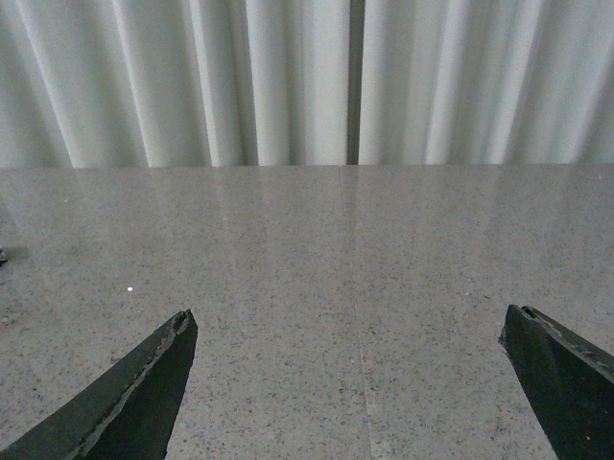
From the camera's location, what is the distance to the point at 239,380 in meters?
0.279

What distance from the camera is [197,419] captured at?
0.253 meters

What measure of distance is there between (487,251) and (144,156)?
59.6 centimetres

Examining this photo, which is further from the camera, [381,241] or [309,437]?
[381,241]

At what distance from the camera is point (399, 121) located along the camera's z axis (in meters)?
0.659

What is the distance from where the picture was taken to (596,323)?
326mm

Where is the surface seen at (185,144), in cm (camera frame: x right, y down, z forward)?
(-22.2, -16.5, 69.4)

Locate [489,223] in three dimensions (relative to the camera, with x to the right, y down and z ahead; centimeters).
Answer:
(22.9, -1.3, 47.7)

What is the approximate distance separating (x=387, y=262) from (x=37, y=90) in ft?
2.167

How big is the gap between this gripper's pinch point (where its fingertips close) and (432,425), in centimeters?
19.4

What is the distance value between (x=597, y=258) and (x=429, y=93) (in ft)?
1.161

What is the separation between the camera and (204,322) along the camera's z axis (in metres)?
0.331

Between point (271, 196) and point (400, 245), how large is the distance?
20.7cm

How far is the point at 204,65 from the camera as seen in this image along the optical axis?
0.594 m

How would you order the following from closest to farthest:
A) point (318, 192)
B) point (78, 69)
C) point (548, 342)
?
1. point (548, 342)
2. point (318, 192)
3. point (78, 69)

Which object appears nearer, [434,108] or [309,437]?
[309,437]

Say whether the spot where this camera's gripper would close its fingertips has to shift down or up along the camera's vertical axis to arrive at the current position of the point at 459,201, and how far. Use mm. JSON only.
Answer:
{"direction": "up", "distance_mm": 68}

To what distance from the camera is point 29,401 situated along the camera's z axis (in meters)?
0.265

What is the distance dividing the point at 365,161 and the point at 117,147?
0.453m

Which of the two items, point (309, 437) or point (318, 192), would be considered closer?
point (309, 437)

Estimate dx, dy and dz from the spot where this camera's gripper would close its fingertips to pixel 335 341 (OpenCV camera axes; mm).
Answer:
(15, 65, 211)

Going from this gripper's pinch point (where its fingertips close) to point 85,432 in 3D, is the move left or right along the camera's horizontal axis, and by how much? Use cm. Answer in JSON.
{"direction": "left", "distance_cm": 4.3}

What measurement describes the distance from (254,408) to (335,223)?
26.7cm

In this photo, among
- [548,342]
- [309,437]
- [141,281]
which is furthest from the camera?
[141,281]

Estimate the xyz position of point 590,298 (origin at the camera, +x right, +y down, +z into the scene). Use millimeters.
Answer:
(265, 60, 354)

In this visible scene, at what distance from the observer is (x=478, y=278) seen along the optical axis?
1.252 ft

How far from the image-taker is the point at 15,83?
0.644 meters
